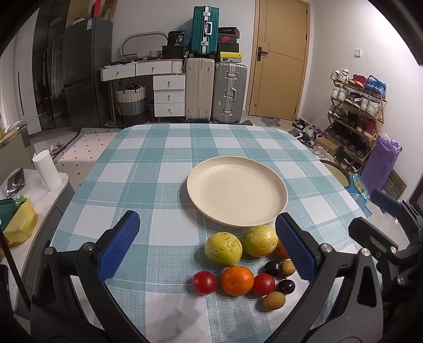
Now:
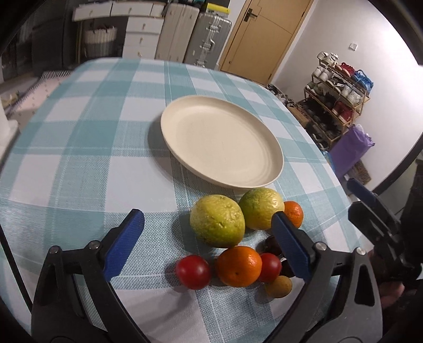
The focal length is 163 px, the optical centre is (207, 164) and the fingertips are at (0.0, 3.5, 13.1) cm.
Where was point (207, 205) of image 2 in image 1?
[213, 238]
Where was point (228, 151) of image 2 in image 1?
[241, 199]
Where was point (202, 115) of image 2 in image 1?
[221, 173]
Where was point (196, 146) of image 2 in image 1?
[215, 198]
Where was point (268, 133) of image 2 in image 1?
[276, 178]
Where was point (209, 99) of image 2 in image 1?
[227, 158]
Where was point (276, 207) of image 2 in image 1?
[267, 238]
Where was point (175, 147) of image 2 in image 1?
[199, 201]
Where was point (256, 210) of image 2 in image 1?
[251, 242]
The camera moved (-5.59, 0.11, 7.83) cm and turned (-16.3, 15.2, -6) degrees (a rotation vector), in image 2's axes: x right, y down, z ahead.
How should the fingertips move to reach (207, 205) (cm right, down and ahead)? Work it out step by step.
Same point in image 1: (213, 238)
Lens distortion: small
With the camera's turn undone = (213, 238) rotated by (16.3, -15.2, 6) degrees = (165, 186)
Shift in x = 165 - 207 = -42 px
Pixels from centre = 165 - 207 = -42 px
Depth = (focal length * move right - pixels from centre * move ahead) / shift = (163 * (-5.59) - (-42) * 7.83) / (-42) = (-911.17 - (-328.86)) / (-42) = -582.31 / (-42) = 13.9 cm
Right of the camera = (x - centre x) * depth / focal length = (207 - 207) * 13.9 / 163 = 0.0 cm
Down from the camera = (y - centre y) * depth / focal length = (205 - 164) * 13.9 / 163 = 3.5 cm
Offset = (right, down, depth) - fingertips = (0.0, 3.5, 13.9) - (0.0, 3.5, 13.1) = (0.0, 0.0, 0.8) cm
Between the fingers? maybe
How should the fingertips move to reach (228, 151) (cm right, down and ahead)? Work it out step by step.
Same point in image 1: (241, 199)
Lens distortion: small
With the camera's turn undone = (241, 199) rotated by (16.3, -15.2, 6) degrees = (196, 153)
Shift in x = 196 - 228 = -32 px
Pixels from centre = 196 - 207 = -11 px
Depth = (focal length * move right - pixels from centre * move ahead) / shift = (163 * (-5.59) - (-11) * 7.83) / (-32) = (-911.17 - (-86.13)) / (-32) = -825.04 / (-32) = 25.8 cm
Right of the camera = (x - centre x) * depth / focal length = (228 - 207) * 25.8 / 163 = 3.3 cm
Down from the camera = (y - centre y) * depth / focal length = (151 - 164) * 25.8 / 163 = -2.1 cm
Offset = (right, down, depth) - fingertips = (3.3, -2.1, 25.8) - (0.0, 3.5, 13.1) = (3.3, -5.6, 12.7) cm
Between the fingers? no
